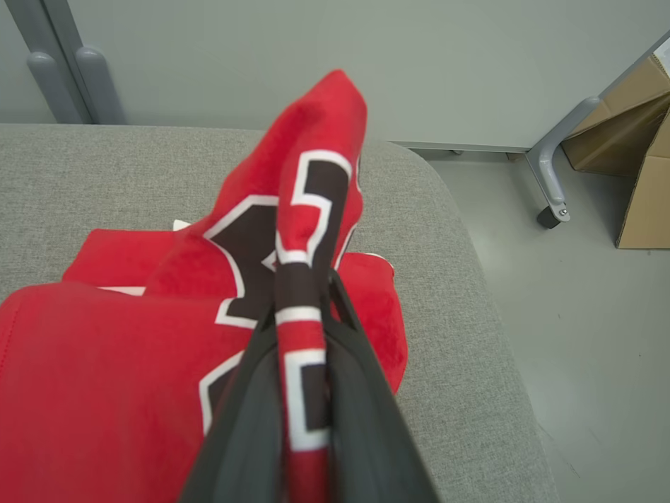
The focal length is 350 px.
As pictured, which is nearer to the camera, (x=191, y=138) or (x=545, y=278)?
(x=191, y=138)

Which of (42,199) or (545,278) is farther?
(545,278)

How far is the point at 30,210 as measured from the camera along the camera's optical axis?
8.18 inches

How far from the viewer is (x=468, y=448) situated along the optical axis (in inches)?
8.75

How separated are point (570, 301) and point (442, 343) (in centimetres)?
53.9

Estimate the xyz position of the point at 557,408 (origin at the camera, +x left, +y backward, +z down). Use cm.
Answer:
(-34.9, -58.1, 24.8)

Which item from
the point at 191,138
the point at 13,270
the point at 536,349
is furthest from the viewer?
the point at 536,349

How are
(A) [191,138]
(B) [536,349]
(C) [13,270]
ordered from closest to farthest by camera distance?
(C) [13,270] < (A) [191,138] < (B) [536,349]

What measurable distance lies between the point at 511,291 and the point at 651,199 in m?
0.395

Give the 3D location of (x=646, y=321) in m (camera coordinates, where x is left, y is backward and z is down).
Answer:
(-0.575, -0.689, 0.130)

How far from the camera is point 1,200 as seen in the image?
8.05 inches

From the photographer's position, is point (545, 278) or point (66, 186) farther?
point (545, 278)

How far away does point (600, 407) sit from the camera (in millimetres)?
592

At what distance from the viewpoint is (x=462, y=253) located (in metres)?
0.302

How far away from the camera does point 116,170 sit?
24.2cm

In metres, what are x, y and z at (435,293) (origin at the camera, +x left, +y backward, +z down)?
(-0.075, -0.274, 0.032)

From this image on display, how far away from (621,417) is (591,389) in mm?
62

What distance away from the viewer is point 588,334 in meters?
0.644

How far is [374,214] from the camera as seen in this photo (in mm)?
297

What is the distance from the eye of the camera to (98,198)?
8.95 inches

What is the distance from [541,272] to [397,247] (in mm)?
523

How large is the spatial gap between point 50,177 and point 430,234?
0.297 meters

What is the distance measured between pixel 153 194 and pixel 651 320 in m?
0.867
